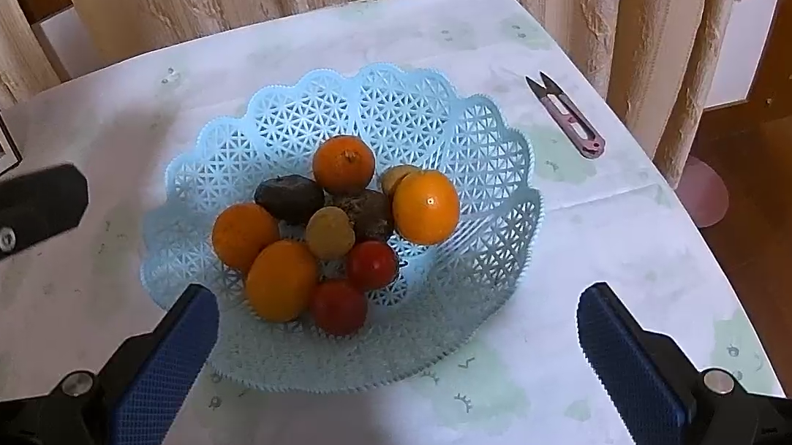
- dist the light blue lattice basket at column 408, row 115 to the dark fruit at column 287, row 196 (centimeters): 9.5
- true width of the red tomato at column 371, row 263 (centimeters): 2.7
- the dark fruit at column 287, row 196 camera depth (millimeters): 260
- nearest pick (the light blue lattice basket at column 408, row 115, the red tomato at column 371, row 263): red tomato
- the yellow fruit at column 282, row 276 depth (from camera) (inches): 8.5
